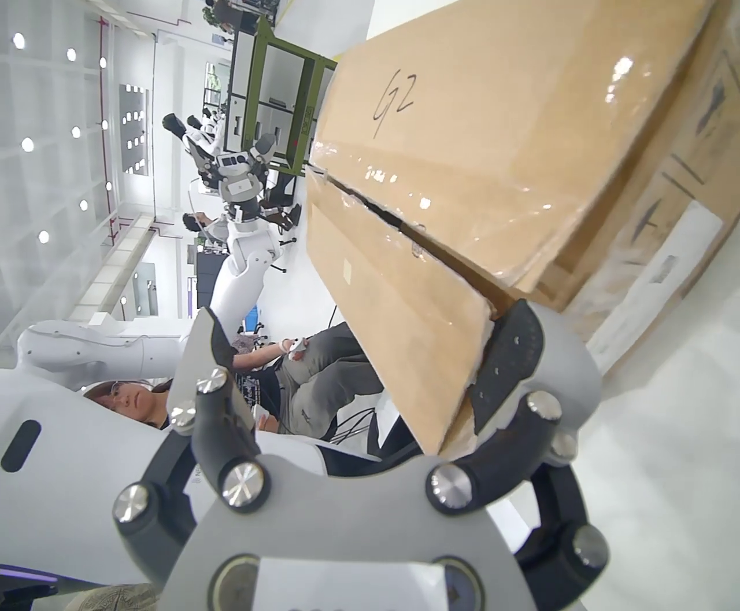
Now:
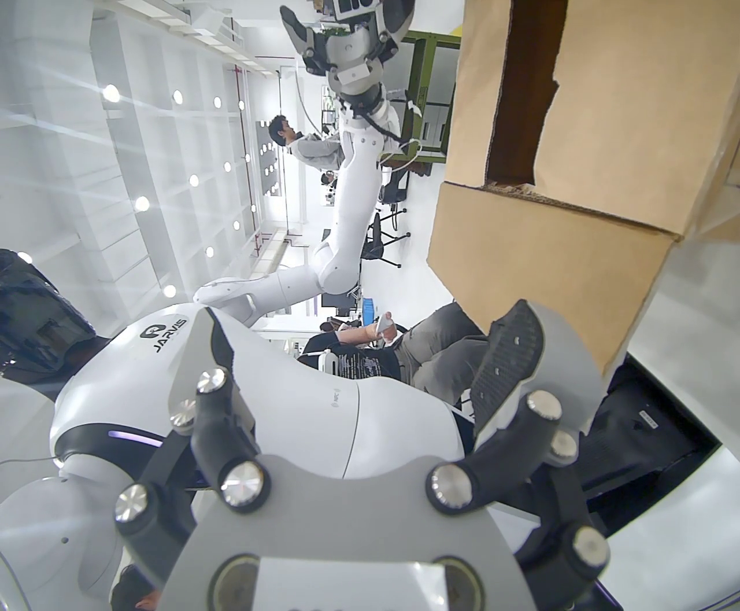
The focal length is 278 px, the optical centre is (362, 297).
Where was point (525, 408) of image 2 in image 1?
on the gripper
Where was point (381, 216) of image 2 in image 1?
[269, 216]
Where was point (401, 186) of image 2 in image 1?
[287, 192]
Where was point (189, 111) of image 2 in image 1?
[31, 60]
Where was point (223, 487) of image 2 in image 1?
on the gripper
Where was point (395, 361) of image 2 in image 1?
[276, 383]
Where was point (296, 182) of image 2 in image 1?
[169, 162]
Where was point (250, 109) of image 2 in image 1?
[114, 69]
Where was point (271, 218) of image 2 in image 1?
[133, 201]
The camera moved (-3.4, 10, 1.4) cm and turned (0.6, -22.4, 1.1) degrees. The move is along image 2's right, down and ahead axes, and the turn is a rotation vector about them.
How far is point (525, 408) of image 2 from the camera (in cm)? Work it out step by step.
Match in image 1: it moves with the camera, so can't triangulate
Depth by eye: about 6.8 cm
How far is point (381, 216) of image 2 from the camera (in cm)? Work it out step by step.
Match in image 1: (269, 216)
Lens distortion: small
Without the rotation = (269, 216) rotated by (-0.6, 22.4, -1.1) degrees = (380, 224)
Shift in y = 224 - 216 = 8 px, too small to triangulate
Depth by eye: about 368.8 cm
